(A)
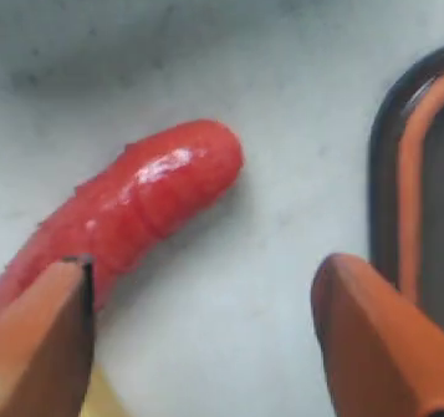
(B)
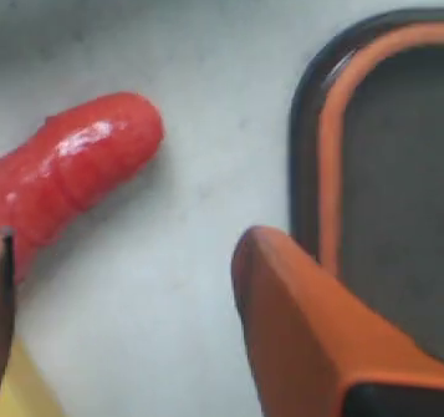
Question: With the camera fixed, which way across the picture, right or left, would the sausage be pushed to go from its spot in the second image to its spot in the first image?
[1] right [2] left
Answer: [1] right

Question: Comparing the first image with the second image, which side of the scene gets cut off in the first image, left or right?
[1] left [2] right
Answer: [2] right

